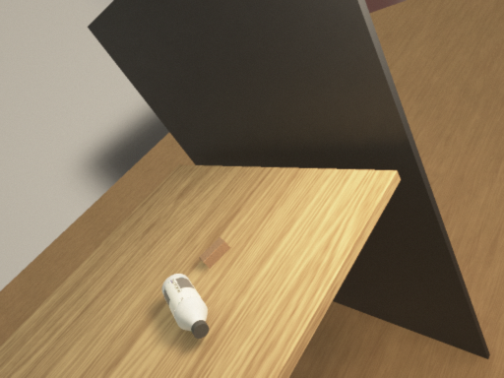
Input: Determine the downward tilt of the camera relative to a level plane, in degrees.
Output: 29 degrees
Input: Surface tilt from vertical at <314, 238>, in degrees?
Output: 90 degrees
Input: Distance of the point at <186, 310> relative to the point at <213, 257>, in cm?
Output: 17.0 cm
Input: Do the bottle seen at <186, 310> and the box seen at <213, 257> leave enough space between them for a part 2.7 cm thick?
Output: yes
